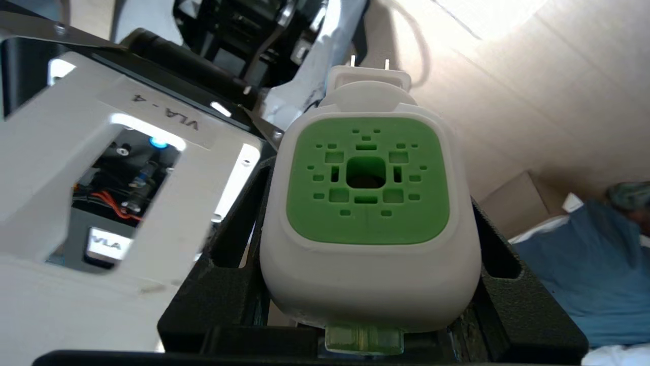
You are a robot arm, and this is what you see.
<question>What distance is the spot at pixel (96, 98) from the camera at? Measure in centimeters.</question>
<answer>about 26.7cm</answer>
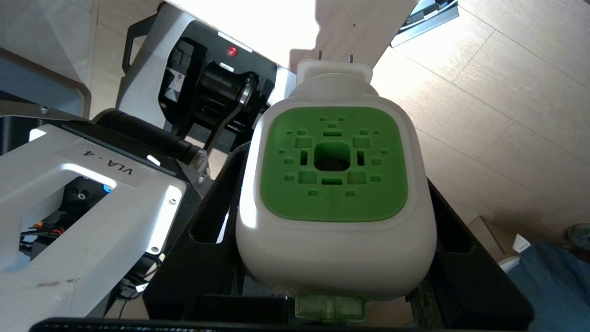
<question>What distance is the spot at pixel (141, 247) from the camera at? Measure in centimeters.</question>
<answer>about 38.6cm</answer>
